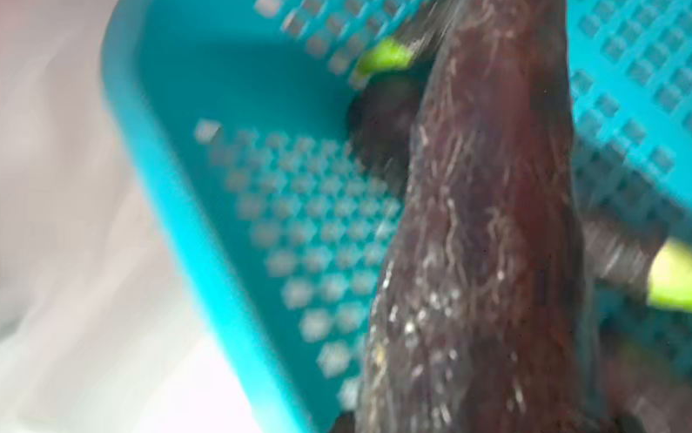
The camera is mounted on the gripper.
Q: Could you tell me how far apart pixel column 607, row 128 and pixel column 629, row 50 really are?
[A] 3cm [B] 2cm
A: A
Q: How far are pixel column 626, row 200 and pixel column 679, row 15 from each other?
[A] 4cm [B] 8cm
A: B
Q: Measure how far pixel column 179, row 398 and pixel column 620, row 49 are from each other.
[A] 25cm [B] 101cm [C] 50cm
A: A
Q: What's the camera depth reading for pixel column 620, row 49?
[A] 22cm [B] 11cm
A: A
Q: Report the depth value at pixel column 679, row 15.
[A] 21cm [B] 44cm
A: A
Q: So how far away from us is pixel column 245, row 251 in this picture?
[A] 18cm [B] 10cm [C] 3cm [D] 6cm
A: A
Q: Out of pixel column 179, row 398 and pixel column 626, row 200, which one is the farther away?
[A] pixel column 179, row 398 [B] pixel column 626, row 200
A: A
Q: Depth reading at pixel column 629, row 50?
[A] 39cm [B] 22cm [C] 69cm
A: B
